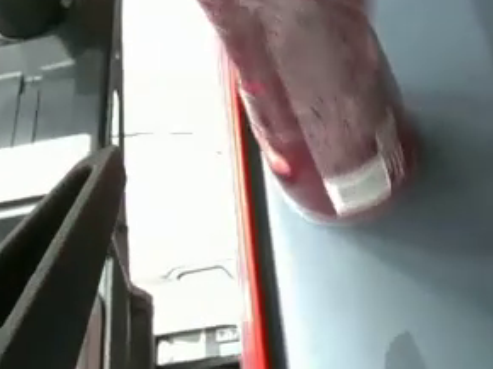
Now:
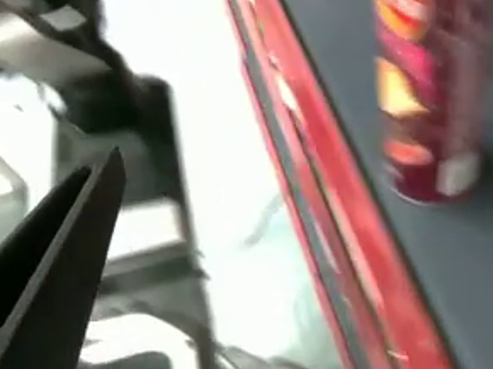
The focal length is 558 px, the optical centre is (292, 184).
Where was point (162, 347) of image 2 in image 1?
hidden
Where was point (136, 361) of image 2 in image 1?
hidden
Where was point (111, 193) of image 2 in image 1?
on the gripper
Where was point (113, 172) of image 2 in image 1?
on the gripper
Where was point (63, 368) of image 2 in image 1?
on the gripper
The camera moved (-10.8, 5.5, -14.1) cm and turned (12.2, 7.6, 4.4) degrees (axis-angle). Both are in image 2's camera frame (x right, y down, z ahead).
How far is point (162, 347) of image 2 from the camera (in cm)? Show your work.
Match in image 1: hidden, so can't triangulate
Depth by eye ≈ 49.3 cm
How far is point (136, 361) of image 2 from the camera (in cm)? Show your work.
Match in image 1: hidden, so can't triangulate
Depth by eye ≈ 49.3 cm
